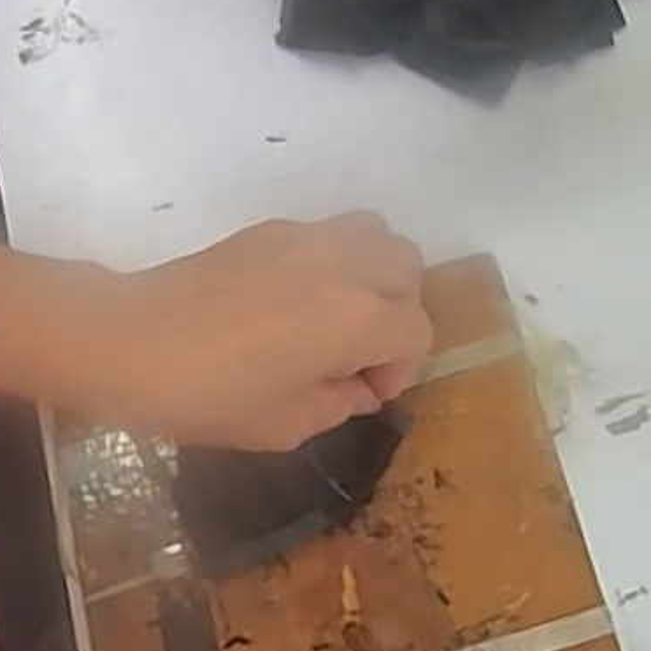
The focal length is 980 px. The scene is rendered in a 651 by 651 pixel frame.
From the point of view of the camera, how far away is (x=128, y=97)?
0.413 metres

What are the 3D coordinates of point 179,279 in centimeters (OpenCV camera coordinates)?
(-4.6, -1.5, 31.4)

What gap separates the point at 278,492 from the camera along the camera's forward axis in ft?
1.202

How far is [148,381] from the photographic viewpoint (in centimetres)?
29.8

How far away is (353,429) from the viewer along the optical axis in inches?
14.59

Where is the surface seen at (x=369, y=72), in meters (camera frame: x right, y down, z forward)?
(0.019, -0.107, 0.406)

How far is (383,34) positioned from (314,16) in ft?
0.100

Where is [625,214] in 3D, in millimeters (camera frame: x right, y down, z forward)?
(126, -47, 407)

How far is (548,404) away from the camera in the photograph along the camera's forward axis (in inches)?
14.97

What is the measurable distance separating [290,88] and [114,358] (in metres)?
0.165

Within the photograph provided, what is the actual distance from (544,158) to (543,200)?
0.018 meters

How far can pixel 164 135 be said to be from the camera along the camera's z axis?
1.345 ft

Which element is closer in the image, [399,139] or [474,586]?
[474,586]

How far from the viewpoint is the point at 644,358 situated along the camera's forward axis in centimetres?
39.5

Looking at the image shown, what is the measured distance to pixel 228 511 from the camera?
369mm

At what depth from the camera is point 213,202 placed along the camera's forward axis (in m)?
0.404

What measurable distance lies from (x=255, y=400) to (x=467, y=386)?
104 millimetres

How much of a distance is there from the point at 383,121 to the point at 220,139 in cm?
6.9

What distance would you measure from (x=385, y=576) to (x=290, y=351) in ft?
0.354

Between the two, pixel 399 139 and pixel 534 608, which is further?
pixel 399 139

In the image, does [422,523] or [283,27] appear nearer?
[422,523]
